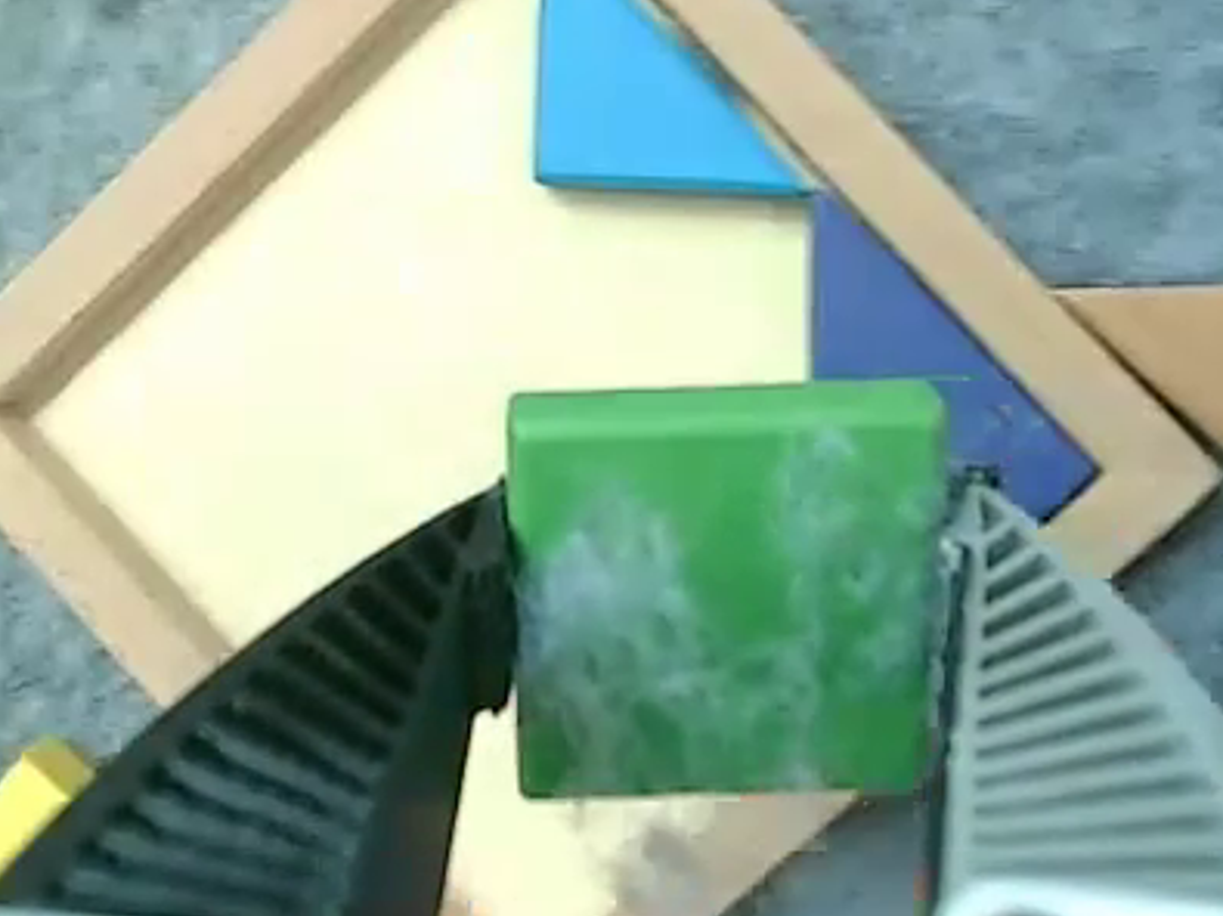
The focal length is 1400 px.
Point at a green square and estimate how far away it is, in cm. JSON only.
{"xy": [729, 546], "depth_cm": 12.1}
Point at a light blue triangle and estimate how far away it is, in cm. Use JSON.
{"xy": [633, 119], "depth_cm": 16.7}
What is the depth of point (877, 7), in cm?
16.6
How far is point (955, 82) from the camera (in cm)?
16.5
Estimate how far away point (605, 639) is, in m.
0.122
